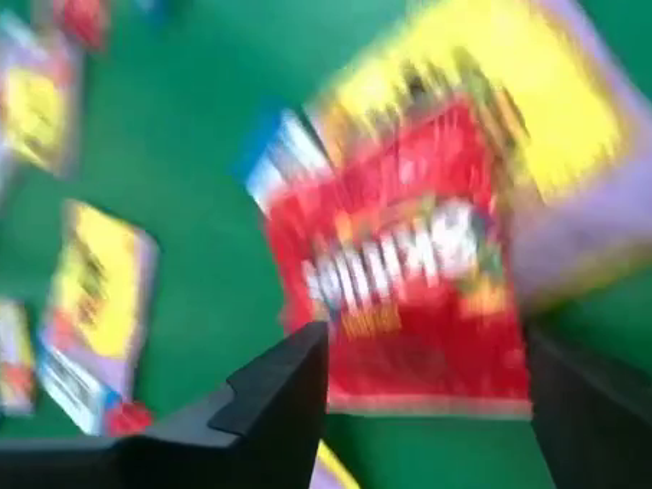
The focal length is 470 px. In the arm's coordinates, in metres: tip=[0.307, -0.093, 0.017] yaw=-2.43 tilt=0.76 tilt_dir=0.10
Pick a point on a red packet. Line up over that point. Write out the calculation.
Red packet: at (399, 281)
Going straight down, the gripper lands at: (444, 338)
Offset right in the image ≈ -0.012 m
Offset up in the image ≈ 0.014 m
Image right, in the arm's axes = (cos(yaw), sin(yaw)) = (cos(-2.43), sin(-2.43)) = (-0.757, -0.653)
Image up, in the arm's axes = (-sin(yaw), cos(yaw)) = (0.653, -0.757)
Move = offset right · image right + offset up · image up = -0.012 · (-0.757, -0.653) + 0.014 · (0.653, -0.757) = (0.018, -0.003) m
Goal = tip + move = (0.307, -0.093) + (0.018, -0.003) = (0.325, -0.096) m
Length of the move = √(0.018² + (-0.003)²) = 0.018 m
Lined up before the move (within 0.02 m)? 0.018 < 0.02, so yes
